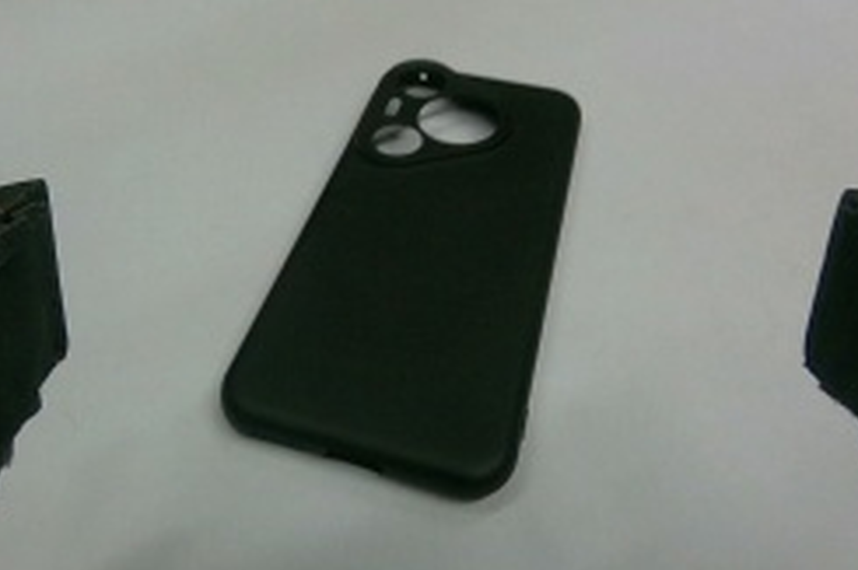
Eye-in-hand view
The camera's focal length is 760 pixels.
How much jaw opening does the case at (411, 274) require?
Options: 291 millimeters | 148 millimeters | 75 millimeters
75 millimeters
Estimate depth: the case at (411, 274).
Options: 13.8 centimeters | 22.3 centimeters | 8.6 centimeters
22.3 centimeters
